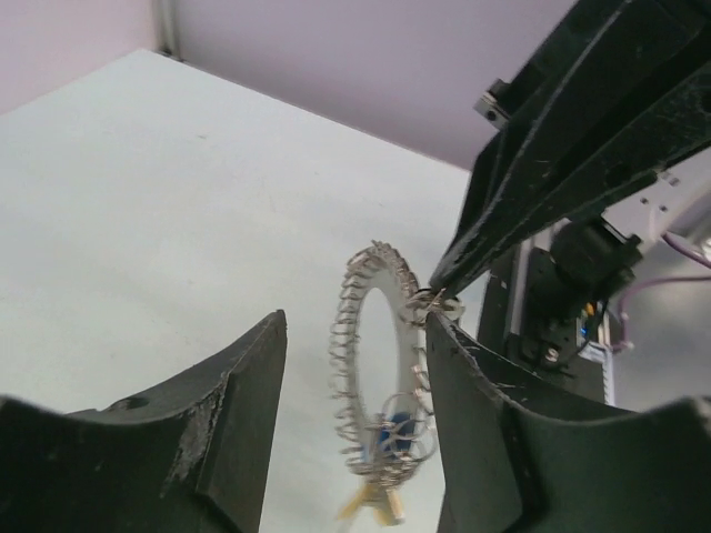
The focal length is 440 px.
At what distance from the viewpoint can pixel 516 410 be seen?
0.223 ft

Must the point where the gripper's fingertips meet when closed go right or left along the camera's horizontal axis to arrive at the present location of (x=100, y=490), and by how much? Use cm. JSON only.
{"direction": "left", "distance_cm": 2.8}

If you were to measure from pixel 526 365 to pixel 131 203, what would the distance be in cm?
51.4

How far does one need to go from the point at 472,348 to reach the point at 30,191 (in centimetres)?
60.2

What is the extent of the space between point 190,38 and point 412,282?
0.842 meters

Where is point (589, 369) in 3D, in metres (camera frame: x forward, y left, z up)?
(0.508, -0.271, -0.117)

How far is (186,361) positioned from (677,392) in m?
0.566

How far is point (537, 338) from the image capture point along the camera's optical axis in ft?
1.684

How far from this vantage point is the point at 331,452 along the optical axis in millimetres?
396

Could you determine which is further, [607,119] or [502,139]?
[502,139]

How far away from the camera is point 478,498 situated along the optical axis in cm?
8.7

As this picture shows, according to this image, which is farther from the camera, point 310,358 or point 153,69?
point 153,69

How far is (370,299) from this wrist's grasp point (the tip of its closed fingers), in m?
0.372

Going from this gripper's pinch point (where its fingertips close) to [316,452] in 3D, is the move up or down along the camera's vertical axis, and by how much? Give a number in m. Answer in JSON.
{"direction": "down", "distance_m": 0.148}

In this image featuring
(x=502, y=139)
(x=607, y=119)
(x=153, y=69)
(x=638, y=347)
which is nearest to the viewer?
(x=607, y=119)

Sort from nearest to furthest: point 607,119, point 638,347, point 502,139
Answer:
point 607,119 < point 502,139 < point 638,347

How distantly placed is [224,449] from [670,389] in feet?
1.984

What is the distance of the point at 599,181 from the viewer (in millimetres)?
155

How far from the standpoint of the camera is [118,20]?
71.6 cm

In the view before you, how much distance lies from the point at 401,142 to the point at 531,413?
2.655ft

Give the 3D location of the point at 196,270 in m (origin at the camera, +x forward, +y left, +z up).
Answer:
(0.494, 0.186, -0.001)

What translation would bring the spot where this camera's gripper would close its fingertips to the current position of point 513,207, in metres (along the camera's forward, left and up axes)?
(0.020, -0.062, 0.042)

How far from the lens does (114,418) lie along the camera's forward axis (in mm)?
61

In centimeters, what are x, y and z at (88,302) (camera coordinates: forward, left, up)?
(44.2, 27.8, -3.4)

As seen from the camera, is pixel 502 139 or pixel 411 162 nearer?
pixel 502 139

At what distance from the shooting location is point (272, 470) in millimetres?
375

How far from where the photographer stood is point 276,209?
0.585 meters
